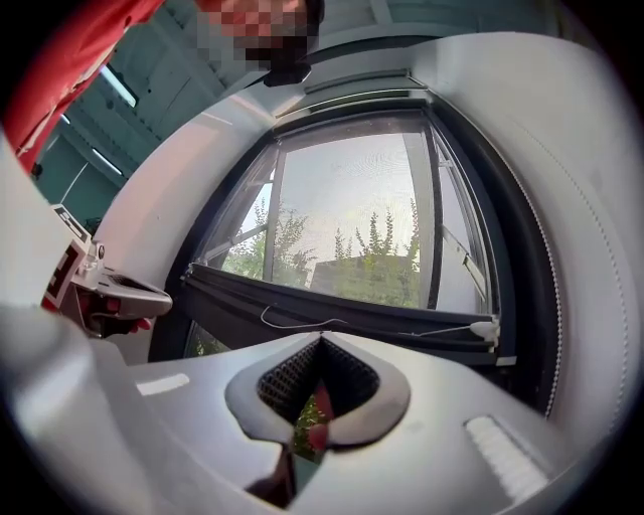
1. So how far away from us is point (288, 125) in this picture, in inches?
23
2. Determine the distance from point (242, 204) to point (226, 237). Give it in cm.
15
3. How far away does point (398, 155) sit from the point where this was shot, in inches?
19
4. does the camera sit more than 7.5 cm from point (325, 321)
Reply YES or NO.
YES
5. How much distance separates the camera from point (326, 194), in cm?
59
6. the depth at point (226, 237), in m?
0.51
